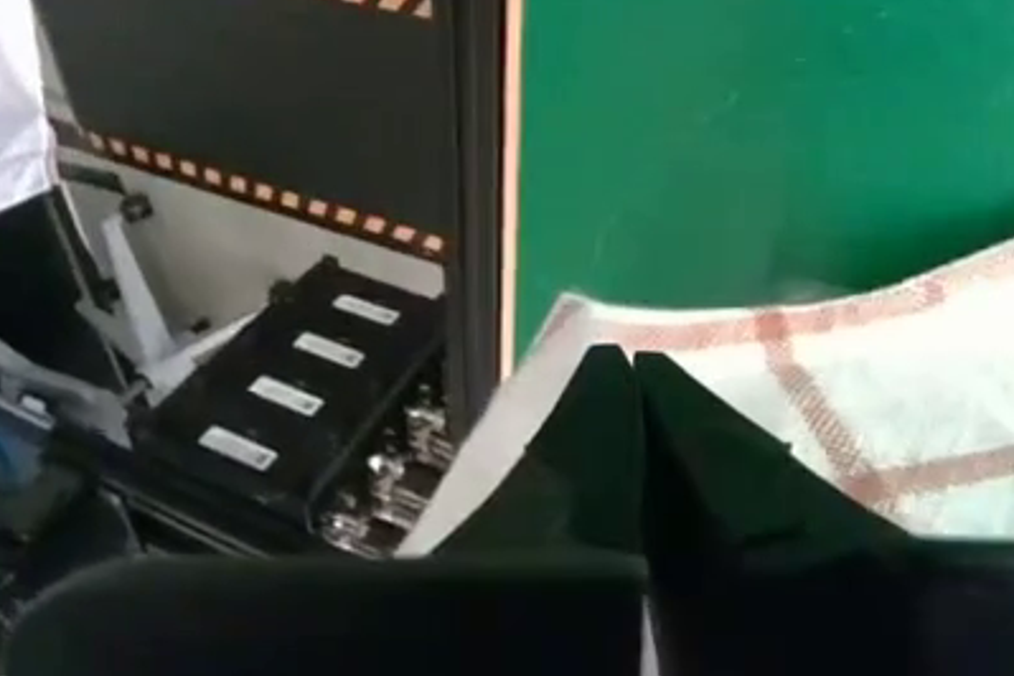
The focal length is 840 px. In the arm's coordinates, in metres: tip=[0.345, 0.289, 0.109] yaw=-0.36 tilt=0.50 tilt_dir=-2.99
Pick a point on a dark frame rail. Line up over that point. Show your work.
Dark frame rail: at (468, 87)
Going straight down, the gripper lands at: (800, 86)
Gap right in the picture: about -0.088 m
Gap up in the picture: about -0.017 m
Picture right, in the arm's axes = (cos(yaw), sin(yaw)) = (cos(-0.36), sin(-0.36)) = (0.936, -0.352)
Picture up, in the arm's axes = (-sin(yaw), cos(yaw)) = (0.352, 0.936)
Move = gap right * picture right + gap up * picture up = -0.088 * (0.936, -0.352) + (-0.017) * (0.352, 0.936) = (-0.088, 0.015) m
Target = tip + move = (0.345, 0.289) + (-0.088, 0.015) = (0.257, 0.304) m
Length of the move = sqrt((-0.088)^2 + 0.015^2) = 0.089 m
Lined up before moving (within 0.02 m)? 0.089 >= 0.02, so no
